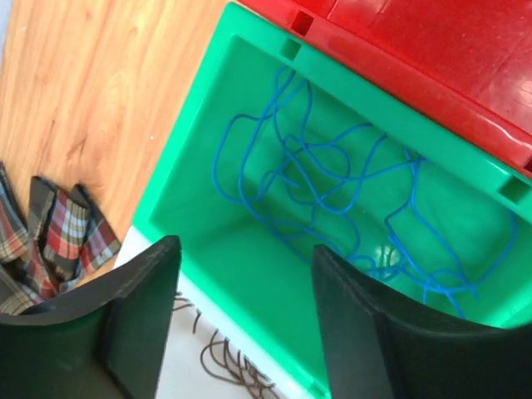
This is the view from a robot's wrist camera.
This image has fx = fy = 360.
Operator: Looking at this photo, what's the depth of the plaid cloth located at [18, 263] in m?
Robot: roughly 0.399 m
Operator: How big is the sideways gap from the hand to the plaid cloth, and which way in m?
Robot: left: 0.257 m
